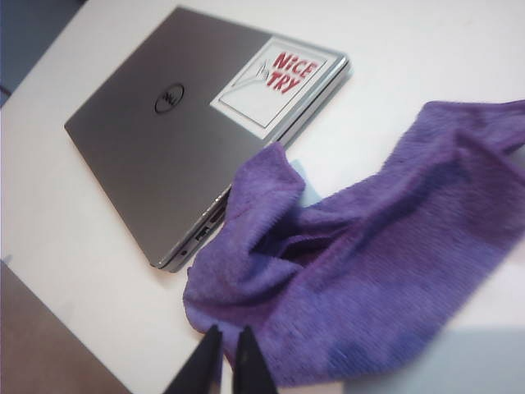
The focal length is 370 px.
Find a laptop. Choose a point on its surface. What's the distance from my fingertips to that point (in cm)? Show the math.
Where the fingertips would meet: pixel (232, 341), depth ~ 9.6 cm
Laptop: pixel (164, 139), depth ~ 36.6 cm
Ahead = object depth - fingertip depth = 36.6 - 9.6 = 27.0 cm
Right of the fingertips ~ -9.2 cm
Down from the fingertips ~ -9.3 cm
Straight-line distance = sqrt(ahead**2 + right**2 + down**2) = sqrt(27.0**2 + (-9.2)**2 + (-9.3)**2) = 30.0 cm
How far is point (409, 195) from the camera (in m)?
0.180
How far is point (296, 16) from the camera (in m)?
0.393
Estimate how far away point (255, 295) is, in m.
0.213
